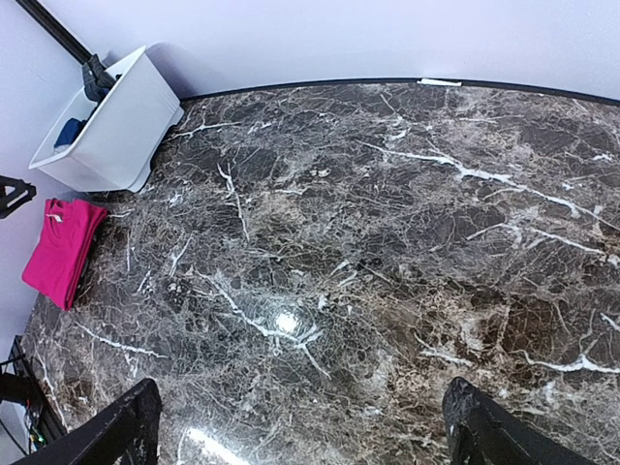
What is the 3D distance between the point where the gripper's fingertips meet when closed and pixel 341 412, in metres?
0.215

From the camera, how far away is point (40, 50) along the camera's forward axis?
1.848 feet

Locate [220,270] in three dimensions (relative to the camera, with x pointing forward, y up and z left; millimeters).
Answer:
(409, -48, 102)

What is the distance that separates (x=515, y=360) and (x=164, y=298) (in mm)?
426

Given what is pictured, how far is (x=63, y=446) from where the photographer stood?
0.167 feet

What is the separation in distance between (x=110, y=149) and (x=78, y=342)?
13.70 inches

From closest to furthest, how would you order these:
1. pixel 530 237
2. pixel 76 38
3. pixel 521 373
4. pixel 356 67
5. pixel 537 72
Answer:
1. pixel 521 373
2. pixel 530 237
3. pixel 537 72
4. pixel 356 67
5. pixel 76 38

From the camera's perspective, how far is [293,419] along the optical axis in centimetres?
28.7

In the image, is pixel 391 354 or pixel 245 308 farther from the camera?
pixel 245 308

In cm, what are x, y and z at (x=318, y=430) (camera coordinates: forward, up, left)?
(27.3, -18.5, -1.6)

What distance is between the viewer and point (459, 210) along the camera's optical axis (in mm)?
313

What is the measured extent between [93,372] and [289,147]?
0.471 m

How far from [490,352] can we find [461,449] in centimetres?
20.4

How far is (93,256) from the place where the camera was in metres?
0.570

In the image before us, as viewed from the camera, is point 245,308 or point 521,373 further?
point 245,308

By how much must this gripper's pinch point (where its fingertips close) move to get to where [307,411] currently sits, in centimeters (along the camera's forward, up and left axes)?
(19.3, -11.8, -0.6)

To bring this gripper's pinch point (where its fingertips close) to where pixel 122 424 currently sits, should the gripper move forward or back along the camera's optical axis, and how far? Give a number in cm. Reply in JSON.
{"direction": "back", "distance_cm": 2.5}

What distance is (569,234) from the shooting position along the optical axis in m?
0.249

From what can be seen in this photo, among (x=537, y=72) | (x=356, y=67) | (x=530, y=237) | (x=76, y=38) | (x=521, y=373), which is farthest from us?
(x=76, y=38)

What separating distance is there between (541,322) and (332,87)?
0.426 m

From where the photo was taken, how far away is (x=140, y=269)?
0.482 m

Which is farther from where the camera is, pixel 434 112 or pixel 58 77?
pixel 58 77

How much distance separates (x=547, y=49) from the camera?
292 millimetres

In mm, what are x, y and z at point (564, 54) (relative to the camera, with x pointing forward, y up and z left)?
(283, 224, -331)

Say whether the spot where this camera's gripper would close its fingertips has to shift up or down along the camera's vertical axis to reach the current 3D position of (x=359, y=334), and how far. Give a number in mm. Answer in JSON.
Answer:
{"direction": "down", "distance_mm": 44}

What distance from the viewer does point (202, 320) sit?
38.7 centimetres

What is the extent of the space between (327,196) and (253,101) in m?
0.280
